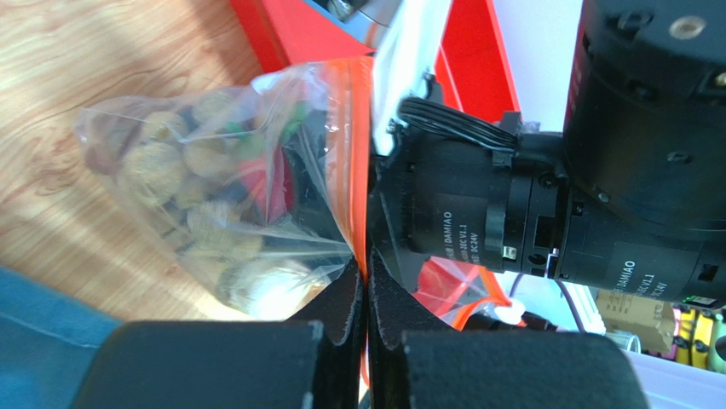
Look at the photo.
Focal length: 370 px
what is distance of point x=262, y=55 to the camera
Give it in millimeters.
320 mm

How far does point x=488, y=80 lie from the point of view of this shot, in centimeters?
46.9 cm

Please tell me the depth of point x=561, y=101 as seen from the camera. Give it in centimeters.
52.6 cm

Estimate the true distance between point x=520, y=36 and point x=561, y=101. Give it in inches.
4.4 in

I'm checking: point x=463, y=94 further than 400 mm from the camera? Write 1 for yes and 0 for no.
1

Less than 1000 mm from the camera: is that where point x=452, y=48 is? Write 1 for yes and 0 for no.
1

